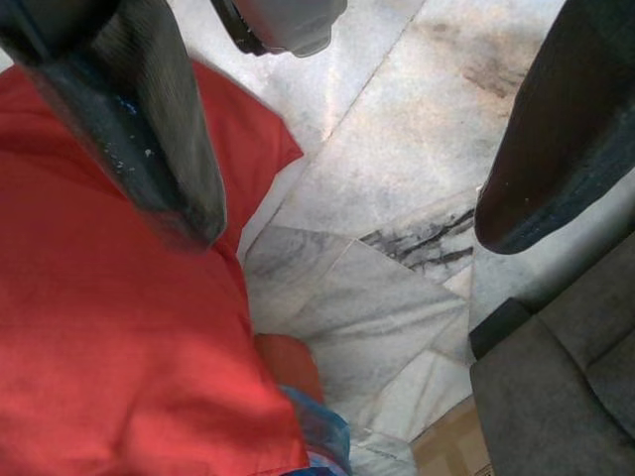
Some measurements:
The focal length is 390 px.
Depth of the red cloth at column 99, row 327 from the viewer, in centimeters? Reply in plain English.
In camera coordinates, the red cloth at column 99, row 327 has a depth of 25.3 cm.

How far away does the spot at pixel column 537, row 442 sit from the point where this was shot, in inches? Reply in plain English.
The distance between the lens and the spot at pixel column 537, row 442 is 22.9 in.

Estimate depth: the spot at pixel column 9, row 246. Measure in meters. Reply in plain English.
The depth of the spot at pixel column 9, row 246 is 0.256 m.

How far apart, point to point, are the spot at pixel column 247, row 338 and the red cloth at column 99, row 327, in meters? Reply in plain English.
The distance from the spot at pixel column 247, row 338 to the red cloth at column 99, row 327 is 0.123 m.

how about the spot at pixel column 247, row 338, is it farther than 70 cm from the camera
No

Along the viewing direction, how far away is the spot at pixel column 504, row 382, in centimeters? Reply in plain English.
Relative to the camera, the spot at pixel column 504, row 382 sits at a depth of 67.9 cm.

